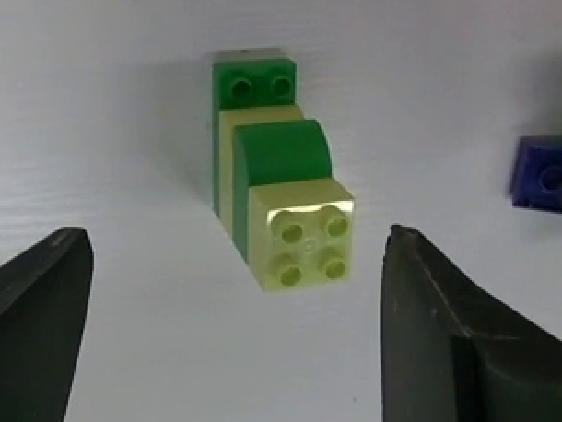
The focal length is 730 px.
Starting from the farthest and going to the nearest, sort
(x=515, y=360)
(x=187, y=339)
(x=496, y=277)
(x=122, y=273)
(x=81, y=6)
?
(x=496, y=277) → (x=187, y=339) → (x=122, y=273) → (x=81, y=6) → (x=515, y=360)

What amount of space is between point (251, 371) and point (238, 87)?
0.459 feet

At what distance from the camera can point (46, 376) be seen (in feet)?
0.38

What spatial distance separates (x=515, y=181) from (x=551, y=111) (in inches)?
1.43

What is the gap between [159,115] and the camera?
0.905 feet

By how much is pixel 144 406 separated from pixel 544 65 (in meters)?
0.24

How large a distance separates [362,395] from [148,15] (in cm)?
21.8

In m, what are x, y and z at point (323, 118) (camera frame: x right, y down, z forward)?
(0.017, -0.039, 0.301)

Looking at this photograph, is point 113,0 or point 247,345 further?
point 247,345

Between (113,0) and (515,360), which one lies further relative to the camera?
(113,0)

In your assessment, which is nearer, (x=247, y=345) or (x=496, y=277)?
(x=247, y=345)

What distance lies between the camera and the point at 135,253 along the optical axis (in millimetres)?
297

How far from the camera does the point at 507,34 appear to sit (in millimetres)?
315

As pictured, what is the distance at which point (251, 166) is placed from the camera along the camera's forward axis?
250 millimetres

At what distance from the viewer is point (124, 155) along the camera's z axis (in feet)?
0.91

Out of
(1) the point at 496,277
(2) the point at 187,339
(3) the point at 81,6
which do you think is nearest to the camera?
(3) the point at 81,6

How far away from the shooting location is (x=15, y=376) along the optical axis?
0.10 m

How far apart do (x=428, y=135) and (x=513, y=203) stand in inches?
2.22

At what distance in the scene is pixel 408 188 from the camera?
0.33m

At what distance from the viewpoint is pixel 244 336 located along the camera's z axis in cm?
33.3

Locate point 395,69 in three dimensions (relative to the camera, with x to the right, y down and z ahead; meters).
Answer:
(0.047, -0.059, 0.303)

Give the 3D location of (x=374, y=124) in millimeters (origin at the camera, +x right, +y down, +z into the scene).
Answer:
(40, -37, 310)

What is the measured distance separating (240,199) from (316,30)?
77mm
